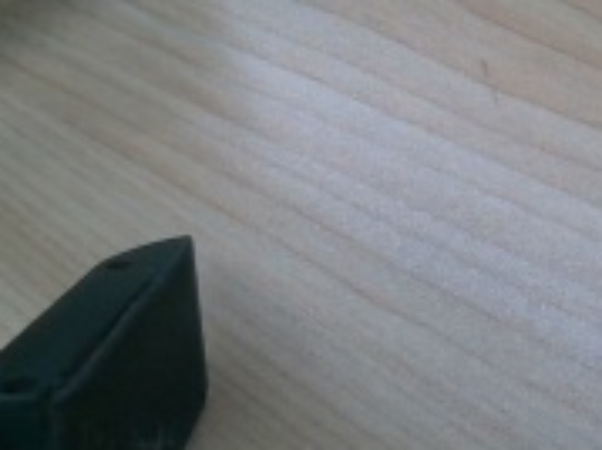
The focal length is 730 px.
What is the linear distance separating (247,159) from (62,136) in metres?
0.03

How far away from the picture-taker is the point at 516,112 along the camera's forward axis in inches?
4.95

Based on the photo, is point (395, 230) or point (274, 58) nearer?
point (395, 230)

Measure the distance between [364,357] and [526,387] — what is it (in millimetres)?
24

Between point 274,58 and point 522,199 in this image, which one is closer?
point 522,199

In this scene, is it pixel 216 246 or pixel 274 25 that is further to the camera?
pixel 274 25

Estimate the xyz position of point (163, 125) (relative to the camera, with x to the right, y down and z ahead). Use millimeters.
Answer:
(-24, -18, 135)

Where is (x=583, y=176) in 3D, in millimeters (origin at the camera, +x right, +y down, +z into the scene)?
(48, -8, 118)

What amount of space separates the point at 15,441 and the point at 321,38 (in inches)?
3.88

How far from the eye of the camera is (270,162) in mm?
128

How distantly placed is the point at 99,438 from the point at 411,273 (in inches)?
2.37

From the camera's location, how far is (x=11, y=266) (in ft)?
0.41

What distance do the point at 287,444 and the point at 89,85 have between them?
0.252 feet

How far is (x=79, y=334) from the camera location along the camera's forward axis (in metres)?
0.07

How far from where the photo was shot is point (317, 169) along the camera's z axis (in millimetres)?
126

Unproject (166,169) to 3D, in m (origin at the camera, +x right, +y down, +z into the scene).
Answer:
(-0.022, -0.010, 0.131)

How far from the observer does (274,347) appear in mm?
112

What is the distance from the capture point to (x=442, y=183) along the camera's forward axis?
0.12 m

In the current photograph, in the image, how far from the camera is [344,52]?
0.14 metres

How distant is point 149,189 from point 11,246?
0.02 meters

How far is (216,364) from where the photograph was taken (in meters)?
0.11
